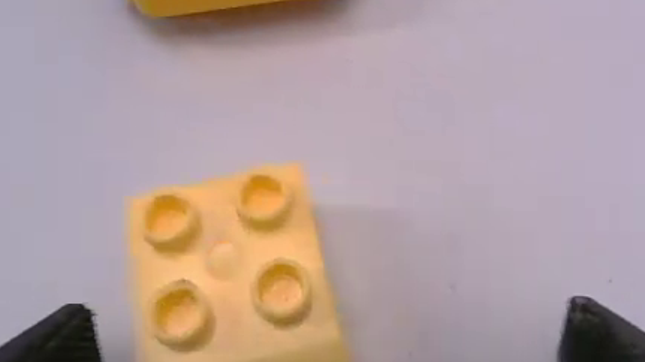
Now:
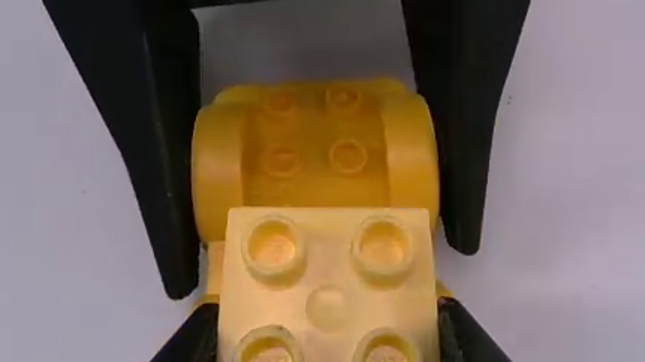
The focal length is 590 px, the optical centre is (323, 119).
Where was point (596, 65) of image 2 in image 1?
out of view
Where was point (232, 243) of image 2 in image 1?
moved
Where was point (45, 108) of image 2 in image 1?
out of view
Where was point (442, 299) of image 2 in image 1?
on the gripper
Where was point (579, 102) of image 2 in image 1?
out of view
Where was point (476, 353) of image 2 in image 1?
on the gripper
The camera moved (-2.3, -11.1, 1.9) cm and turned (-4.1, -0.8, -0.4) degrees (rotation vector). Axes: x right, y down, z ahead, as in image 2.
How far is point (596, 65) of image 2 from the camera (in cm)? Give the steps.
Match in image 1: out of view, so can't triangulate
Depth by eye ~ 17.6 cm
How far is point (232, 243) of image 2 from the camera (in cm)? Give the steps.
Match in image 1: it moved, so can't triangulate
Depth by eye ~ 9.5 cm
